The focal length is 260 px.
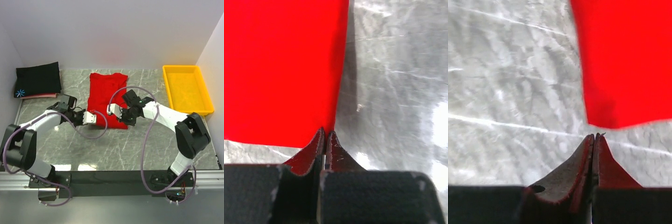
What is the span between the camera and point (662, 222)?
0.030 m

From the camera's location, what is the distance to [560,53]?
0.182 meters

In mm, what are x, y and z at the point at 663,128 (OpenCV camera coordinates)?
(83, 13, 199)

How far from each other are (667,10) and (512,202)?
0.168m

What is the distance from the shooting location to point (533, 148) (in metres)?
0.216

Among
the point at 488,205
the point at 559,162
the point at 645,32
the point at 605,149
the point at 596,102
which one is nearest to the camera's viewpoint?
the point at 488,205

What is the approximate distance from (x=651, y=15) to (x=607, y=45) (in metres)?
0.035

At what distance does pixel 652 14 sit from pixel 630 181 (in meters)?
0.126

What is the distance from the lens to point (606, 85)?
186mm

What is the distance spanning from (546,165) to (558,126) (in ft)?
0.126

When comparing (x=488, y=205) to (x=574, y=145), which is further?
(x=574, y=145)

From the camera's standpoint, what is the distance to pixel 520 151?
0.717 ft

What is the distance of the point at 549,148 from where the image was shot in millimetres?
215

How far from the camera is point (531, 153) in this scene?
21.9 centimetres

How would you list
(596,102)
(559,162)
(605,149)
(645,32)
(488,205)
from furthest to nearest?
(559,162), (596,102), (645,32), (605,149), (488,205)

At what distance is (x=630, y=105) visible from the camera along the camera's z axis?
191mm

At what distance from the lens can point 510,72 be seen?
19.1 cm

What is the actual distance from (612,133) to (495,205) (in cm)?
17.7

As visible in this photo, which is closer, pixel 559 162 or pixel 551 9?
pixel 551 9

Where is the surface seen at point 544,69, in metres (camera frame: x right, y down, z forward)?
(-0.010, -0.030, 0.188)

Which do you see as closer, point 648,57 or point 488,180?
point 648,57

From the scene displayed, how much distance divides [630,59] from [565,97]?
0.055 metres

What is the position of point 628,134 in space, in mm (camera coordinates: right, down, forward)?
(55, 18, 204)
